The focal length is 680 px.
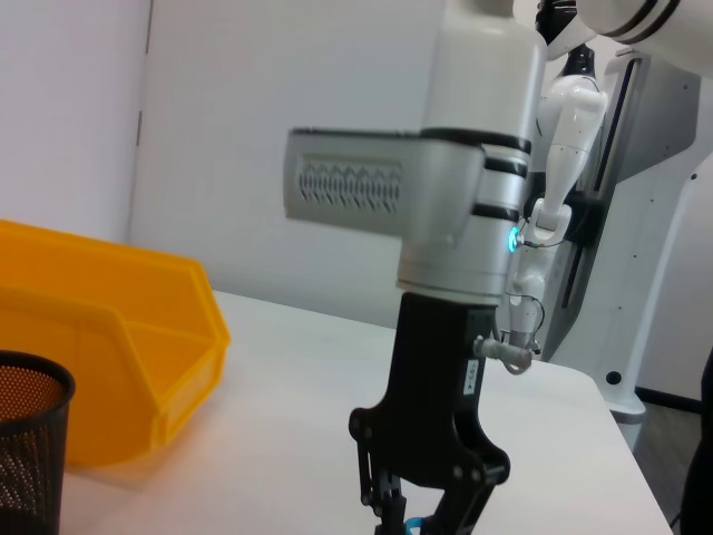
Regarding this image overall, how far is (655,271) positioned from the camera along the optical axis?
2.014 meters

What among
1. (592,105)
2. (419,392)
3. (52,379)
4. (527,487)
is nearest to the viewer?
(419,392)

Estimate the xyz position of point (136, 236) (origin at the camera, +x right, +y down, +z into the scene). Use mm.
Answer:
(-288, -46, 926)

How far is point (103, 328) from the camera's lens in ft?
1.360

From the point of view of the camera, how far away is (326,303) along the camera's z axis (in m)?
0.912

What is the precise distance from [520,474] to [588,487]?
0.055 m

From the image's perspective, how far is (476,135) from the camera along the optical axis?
0.295 metres

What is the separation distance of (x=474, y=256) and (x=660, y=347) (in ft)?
9.310

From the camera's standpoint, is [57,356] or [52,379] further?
[57,356]

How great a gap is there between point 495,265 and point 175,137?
2.202 feet

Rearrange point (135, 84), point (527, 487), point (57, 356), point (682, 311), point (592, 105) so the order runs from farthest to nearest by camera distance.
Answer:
point (682, 311) > point (592, 105) > point (135, 84) > point (527, 487) > point (57, 356)

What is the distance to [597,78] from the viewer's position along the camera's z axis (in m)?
2.108

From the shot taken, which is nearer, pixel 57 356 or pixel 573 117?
pixel 57 356

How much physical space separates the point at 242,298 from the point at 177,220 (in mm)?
150

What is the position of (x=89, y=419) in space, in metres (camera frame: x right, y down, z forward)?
(-0.166, 0.095, 0.438)

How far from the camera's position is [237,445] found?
0.517 m

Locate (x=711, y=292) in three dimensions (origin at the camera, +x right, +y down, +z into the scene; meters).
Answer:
(1.452, 0.089, 2.749)

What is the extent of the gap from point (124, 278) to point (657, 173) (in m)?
1.773

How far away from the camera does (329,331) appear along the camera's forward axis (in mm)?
793

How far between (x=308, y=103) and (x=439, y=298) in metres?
0.596

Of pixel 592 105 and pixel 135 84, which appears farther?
pixel 592 105

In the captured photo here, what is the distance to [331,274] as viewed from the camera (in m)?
0.902

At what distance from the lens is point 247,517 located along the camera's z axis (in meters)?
0.435
